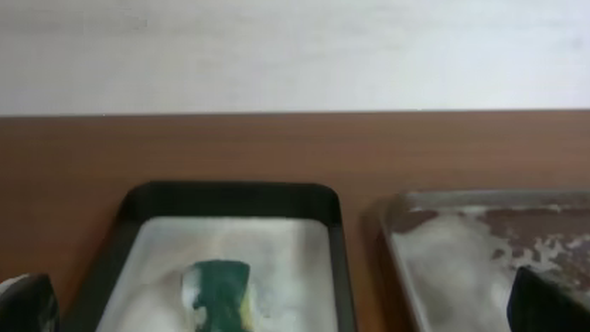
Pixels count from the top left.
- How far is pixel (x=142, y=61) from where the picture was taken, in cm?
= 58.9
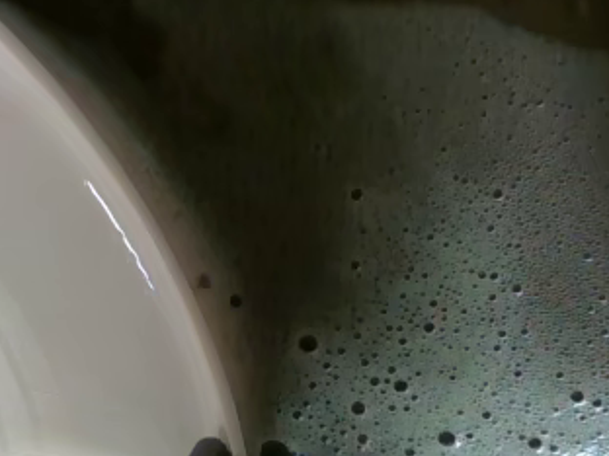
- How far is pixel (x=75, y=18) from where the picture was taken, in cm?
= 8.9
